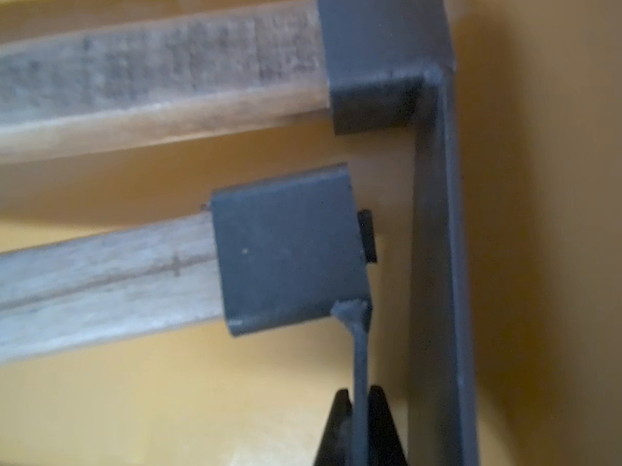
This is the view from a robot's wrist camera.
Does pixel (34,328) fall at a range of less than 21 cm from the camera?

yep

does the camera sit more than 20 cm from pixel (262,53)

nope

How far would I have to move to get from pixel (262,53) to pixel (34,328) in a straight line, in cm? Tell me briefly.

The 3D distance between pixel (262,53) and pixel (34,328) comes to 8.2 cm.

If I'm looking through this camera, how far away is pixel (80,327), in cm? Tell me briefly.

In camera coordinates, pixel (80,327) has a depth of 8.9 cm.

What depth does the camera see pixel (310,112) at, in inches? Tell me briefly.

The estimated depth of pixel (310,112) from the camera is 3.6 in.

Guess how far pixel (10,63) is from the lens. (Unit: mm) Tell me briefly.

The depth of pixel (10,63) is 96 mm.

